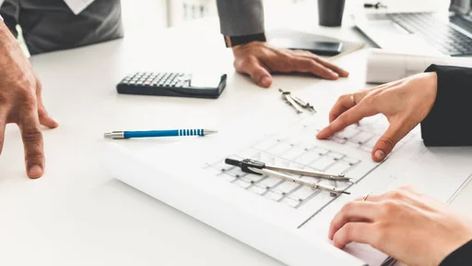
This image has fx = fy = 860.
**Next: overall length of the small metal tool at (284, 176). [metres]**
close to 0.163 m

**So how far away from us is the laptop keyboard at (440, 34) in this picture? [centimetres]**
That's 169.3 cm.

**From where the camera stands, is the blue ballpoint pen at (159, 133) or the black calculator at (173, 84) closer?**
The blue ballpoint pen, I think.

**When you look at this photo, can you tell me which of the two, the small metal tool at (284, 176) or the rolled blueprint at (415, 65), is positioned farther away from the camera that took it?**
Probably the rolled blueprint.

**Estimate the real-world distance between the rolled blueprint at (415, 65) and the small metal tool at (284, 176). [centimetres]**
The distance is about 43.9 cm.

